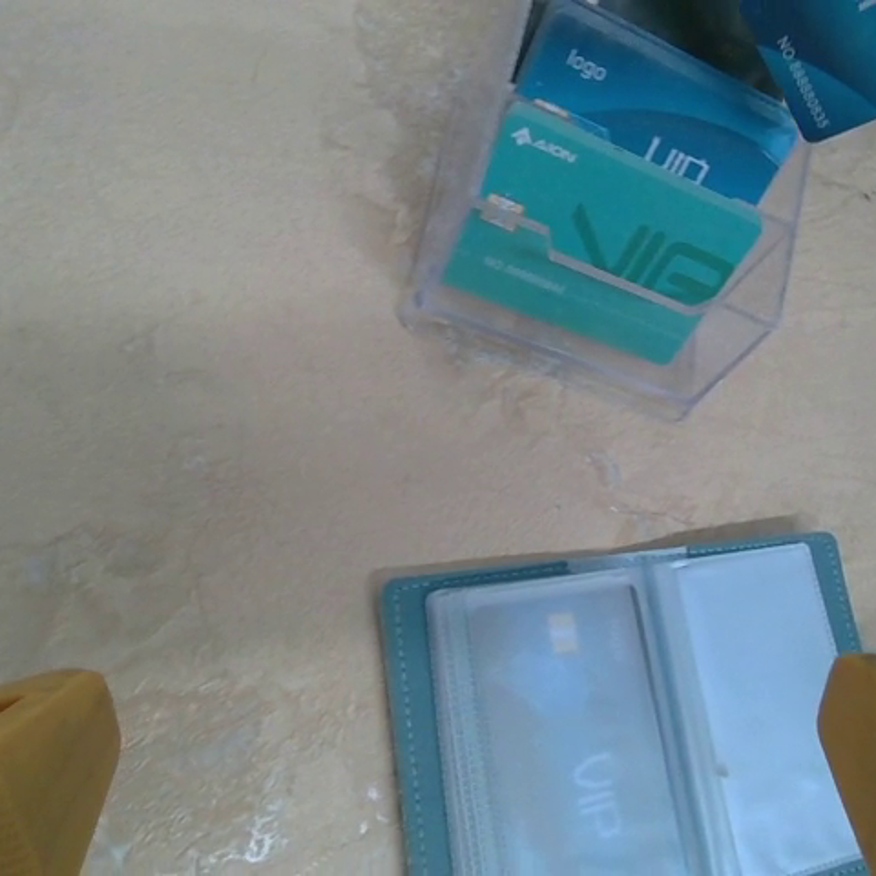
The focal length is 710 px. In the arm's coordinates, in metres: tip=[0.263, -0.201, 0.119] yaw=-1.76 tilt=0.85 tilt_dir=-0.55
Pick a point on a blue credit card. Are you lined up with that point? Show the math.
Blue credit card: pixel (873, 46)
Going straight down, the gripper lands at: (312, 680)
Offset right in the picture ≈ 0.104 m
Offset up in the picture ≈ 0.147 m
Picture right, in the arm's axes = (cos(yaw), sin(yaw)) = (cos(-1.76), sin(-1.76)) = (-0.188, -0.982)
Picture up, in the arm's axes = (-sin(yaw), cos(yaw)) = (0.982, -0.188)
Move = offset right · picture right + offset up · picture up = 0.104 · (-0.188, -0.982) + 0.147 · (0.982, -0.188) = (0.125, -0.130) m
Goal = tip + move = (0.263, -0.201) + (0.125, -0.130) = (0.388, -0.331) m
Length of the move = √(0.125² + (-0.130)²) = 0.180 m
Lined up (within 0.02 m)? 0.180 ≥ 0.02, so no
